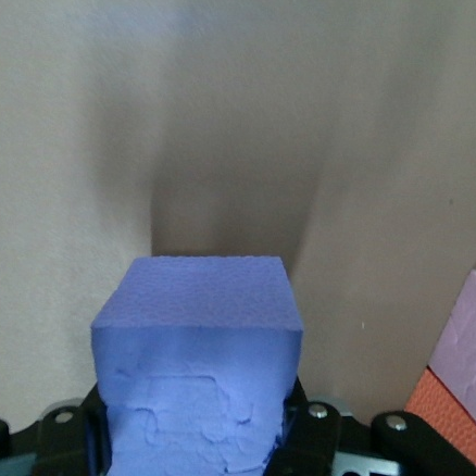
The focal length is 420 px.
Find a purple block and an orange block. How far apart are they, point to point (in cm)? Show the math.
Purple block: pixel (197, 335), depth ≈ 11.2 cm
Orange block: pixel (430, 400), depth ≈ 22.3 cm
Gap in the image plane ≈ 13.4 cm
Depth gap = 22.3 - 11.2 = 11.1 cm
Straight-line distance = √(gap in the image plane² + depth gap²) = √(13.4² + 11.1²) = 17.4 cm
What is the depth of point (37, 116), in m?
0.17
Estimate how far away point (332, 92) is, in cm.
17.5
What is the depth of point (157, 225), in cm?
18.5
